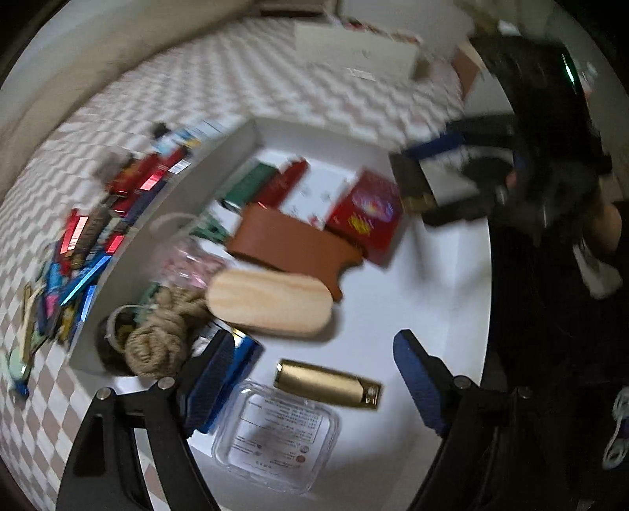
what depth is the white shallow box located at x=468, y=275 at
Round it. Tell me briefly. Around 8 inches.
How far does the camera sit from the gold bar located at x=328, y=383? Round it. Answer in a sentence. That's 6 inches.
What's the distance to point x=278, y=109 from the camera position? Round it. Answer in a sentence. That's 13 inches.
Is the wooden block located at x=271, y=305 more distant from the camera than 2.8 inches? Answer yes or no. Yes
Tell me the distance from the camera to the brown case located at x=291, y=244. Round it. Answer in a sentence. I'd say 7 inches.
